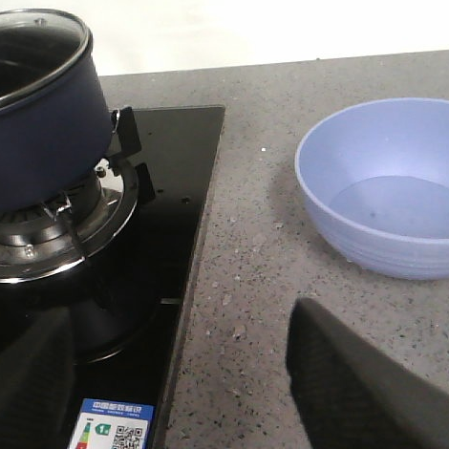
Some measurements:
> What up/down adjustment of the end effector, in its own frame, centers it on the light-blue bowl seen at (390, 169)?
down 0.034 m
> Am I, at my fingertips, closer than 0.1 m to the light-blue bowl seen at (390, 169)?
nope
